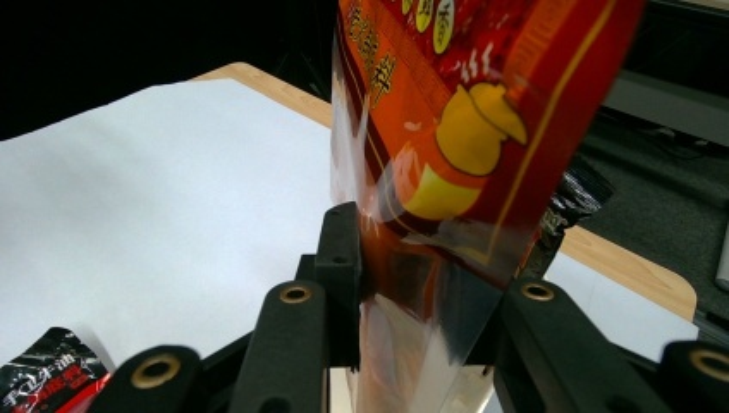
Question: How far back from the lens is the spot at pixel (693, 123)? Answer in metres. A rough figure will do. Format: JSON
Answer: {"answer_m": 1.33}

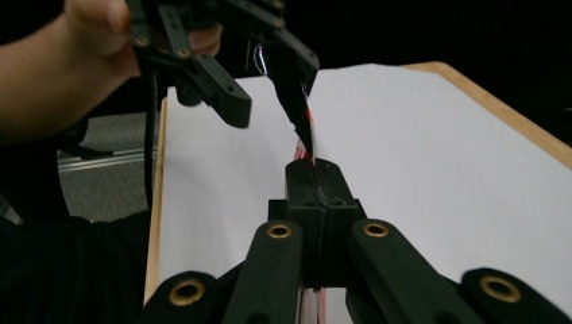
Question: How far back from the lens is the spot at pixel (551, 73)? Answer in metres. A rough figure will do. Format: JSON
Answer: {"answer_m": 1.27}

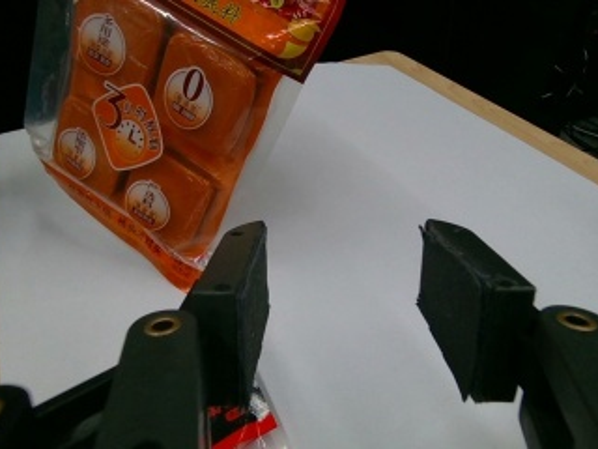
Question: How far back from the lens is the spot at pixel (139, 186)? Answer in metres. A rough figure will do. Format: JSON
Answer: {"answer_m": 0.27}

